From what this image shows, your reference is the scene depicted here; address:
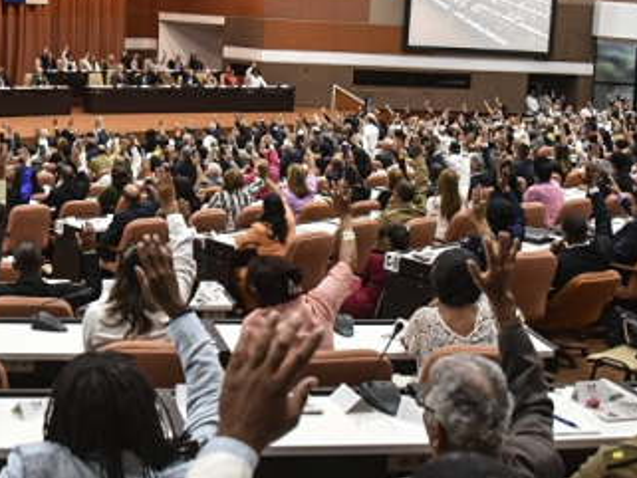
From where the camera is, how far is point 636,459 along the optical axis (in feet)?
11.4

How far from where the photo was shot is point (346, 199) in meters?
5.93

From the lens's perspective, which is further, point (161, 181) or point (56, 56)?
point (56, 56)

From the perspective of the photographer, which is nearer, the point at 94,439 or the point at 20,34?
the point at 94,439

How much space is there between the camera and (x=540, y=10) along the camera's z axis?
28.8 meters

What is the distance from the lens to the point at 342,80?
28480 millimetres

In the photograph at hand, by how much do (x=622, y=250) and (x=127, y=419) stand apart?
6.78 metres

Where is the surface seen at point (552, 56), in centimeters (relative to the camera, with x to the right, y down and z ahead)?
(519, -408, 2918)

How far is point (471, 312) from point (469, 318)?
0.03 m

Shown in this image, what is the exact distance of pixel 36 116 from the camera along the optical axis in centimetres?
2358

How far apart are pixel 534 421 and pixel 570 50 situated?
2678 centimetres

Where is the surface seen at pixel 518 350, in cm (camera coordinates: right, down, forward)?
(54, 30, 355)

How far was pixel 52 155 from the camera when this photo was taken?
580 inches

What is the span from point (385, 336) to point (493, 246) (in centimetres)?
277

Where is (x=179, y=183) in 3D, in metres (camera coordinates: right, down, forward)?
(-1.21, -0.48, 11.21)

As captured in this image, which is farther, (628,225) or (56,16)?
(56,16)

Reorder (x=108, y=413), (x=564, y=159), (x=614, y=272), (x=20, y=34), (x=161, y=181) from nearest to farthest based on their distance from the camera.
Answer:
(x=108, y=413) → (x=161, y=181) → (x=614, y=272) → (x=564, y=159) → (x=20, y=34)

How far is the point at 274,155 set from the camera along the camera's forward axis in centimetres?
1570

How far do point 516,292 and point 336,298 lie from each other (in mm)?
2973

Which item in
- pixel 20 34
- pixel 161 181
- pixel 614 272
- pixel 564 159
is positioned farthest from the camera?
pixel 20 34

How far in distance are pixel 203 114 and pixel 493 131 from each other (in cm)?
774

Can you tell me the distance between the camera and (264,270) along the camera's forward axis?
16.9 ft

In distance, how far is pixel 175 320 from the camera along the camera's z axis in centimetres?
318
